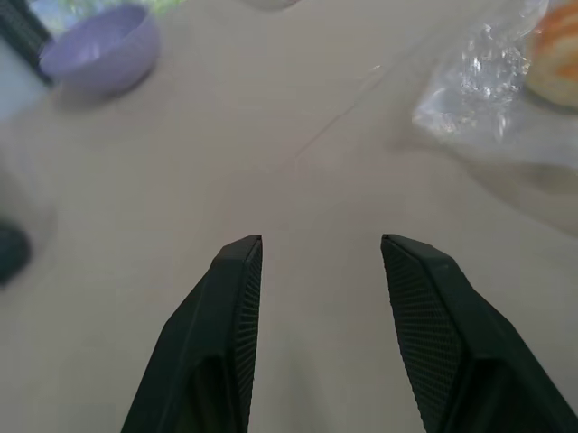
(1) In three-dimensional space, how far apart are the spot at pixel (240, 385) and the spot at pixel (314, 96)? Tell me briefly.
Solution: ~0.249 m
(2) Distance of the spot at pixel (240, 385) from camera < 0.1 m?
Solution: yep
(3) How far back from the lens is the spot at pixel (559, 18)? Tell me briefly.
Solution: That's 0.223 m.
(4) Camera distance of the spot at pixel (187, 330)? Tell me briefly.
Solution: 0.062 m.
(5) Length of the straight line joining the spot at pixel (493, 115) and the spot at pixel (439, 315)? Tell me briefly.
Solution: It comes to 0.189 m.
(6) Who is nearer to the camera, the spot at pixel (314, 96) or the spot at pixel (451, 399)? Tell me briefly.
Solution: That would be the spot at pixel (451, 399).
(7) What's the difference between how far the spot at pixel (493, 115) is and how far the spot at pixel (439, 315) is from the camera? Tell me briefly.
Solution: 0.144 m, approximately.
